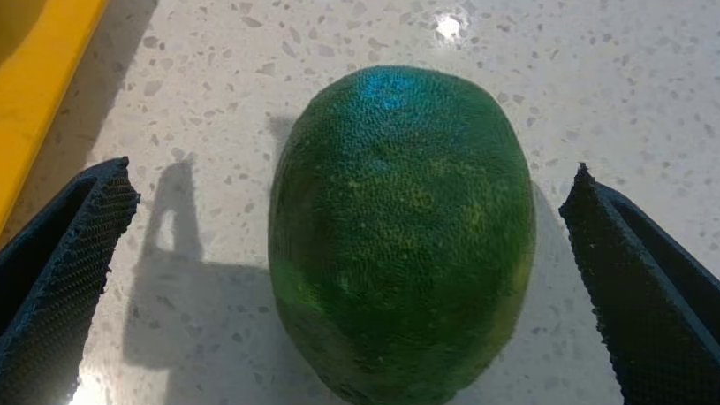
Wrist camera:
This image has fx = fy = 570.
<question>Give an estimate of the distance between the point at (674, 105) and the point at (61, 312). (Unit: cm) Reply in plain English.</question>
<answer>It comes to 20.9 centimetres.</answer>
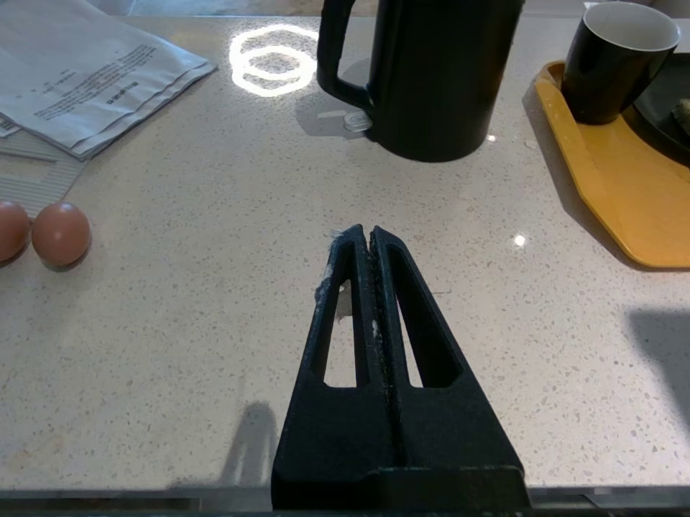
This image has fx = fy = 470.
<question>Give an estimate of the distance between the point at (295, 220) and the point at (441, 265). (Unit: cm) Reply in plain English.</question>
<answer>It comes to 14.0 centimetres.</answer>
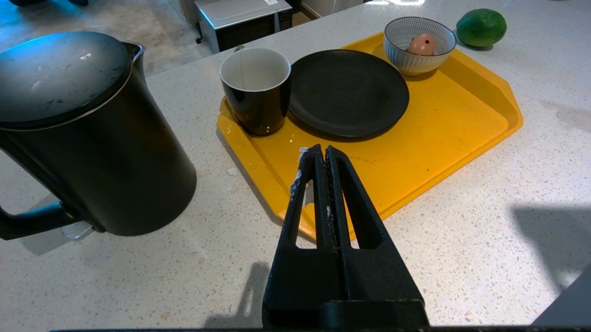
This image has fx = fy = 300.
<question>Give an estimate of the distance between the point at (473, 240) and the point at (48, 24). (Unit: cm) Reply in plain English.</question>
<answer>It comes to 288.8 centimetres.</answer>
